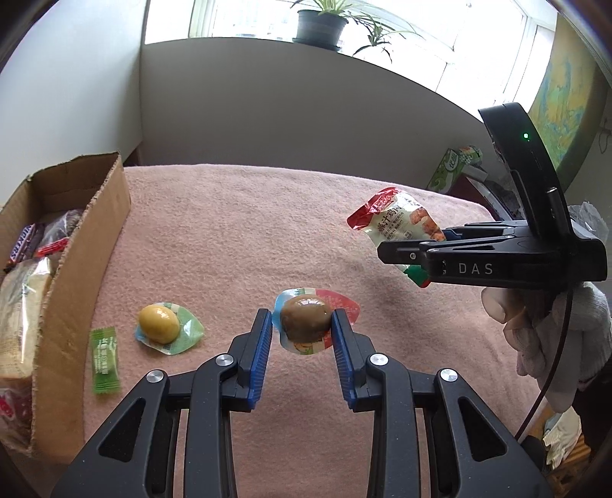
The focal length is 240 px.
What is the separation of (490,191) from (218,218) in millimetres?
1029

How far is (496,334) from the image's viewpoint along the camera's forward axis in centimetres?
18.8

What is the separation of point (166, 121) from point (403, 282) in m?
0.716

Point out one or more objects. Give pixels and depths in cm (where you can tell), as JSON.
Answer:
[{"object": "green carton", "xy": [453, 169], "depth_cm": 74.0}, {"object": "small green candy", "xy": [104, 359]}, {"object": "yellow packed egg", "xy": [159, 328], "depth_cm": 12.3}, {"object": "cardboard box", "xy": [88, 253]}, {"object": "brown packed egg", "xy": [305, 324], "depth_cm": 10.9}]

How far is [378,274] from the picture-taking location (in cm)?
21.3

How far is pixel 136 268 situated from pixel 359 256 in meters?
0.201

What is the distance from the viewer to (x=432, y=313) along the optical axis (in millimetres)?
194

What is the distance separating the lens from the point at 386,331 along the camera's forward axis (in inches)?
6.86

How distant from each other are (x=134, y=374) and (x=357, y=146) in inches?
31.69

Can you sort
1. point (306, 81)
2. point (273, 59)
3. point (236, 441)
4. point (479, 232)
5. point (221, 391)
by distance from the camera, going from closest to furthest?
point (221, 391) → point (236, 441) → point (479, 232) → point (273, 59) → point (306, 81)

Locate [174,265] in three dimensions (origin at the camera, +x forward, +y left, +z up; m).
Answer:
(0.171, 0.102, -0.009)

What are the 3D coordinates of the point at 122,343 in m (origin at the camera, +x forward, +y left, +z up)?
(0.118, 0.122, -0.061)

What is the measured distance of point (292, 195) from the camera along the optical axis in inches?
10.28

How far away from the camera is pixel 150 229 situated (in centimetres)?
18.8

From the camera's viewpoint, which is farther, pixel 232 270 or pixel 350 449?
pixel 232 270

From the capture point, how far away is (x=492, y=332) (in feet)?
0.619

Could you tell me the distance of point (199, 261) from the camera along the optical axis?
17.9cm

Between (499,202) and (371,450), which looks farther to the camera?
(499,202)
